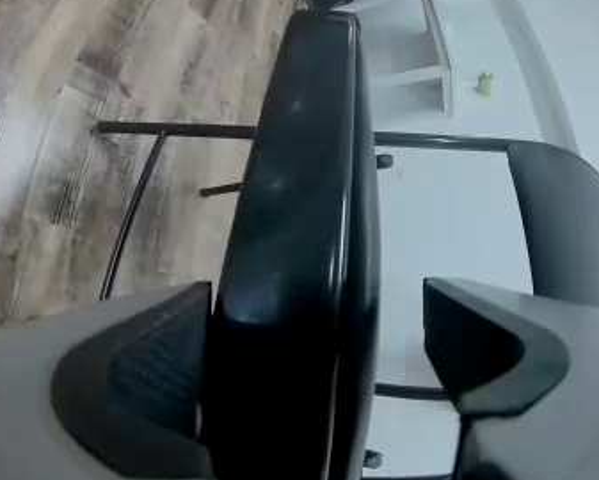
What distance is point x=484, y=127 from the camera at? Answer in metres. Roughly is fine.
Around 1.5 m.
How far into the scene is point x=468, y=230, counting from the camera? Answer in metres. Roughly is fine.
1.6 m from the camera.
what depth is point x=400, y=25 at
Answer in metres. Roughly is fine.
That's 1.8 m.
